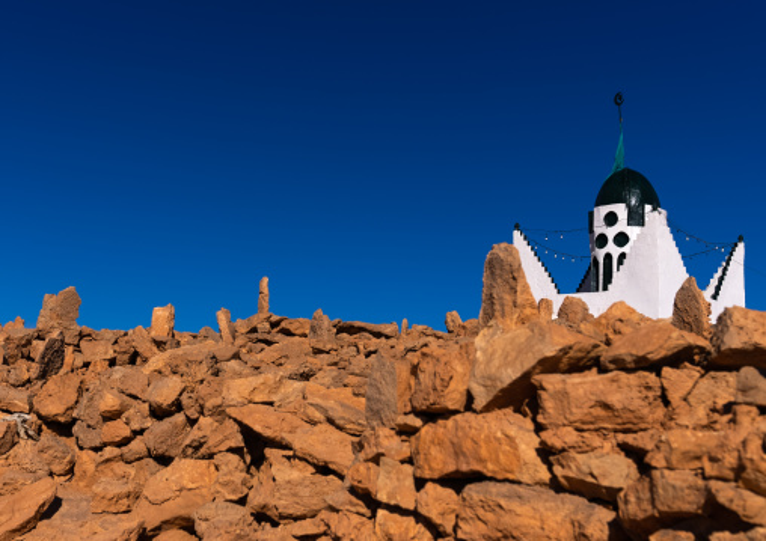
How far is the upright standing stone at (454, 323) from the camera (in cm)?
967.2
